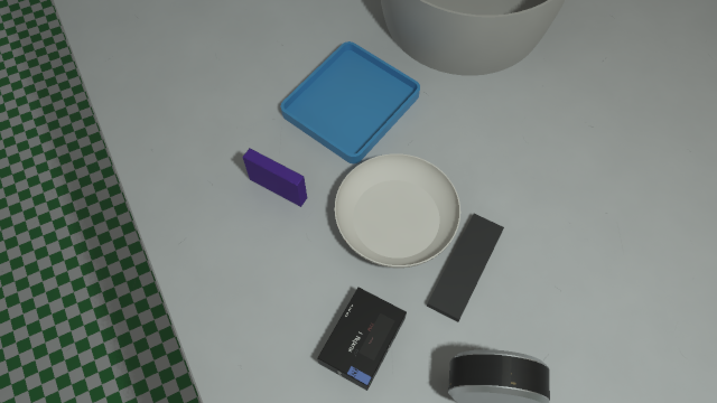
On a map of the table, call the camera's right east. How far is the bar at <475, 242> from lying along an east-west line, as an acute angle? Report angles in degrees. 61
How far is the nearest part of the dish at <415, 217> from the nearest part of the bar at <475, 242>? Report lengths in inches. 0.5
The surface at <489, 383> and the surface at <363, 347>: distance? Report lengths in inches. 4.9
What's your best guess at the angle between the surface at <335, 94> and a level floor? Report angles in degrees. 0
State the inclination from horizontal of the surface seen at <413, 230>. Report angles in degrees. 0
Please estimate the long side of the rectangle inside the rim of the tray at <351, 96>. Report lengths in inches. 4.8
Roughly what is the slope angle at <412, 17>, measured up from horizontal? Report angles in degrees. 87
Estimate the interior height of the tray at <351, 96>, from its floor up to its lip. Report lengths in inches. 0.5
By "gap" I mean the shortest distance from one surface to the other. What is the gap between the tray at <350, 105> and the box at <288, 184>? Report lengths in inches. 2.4
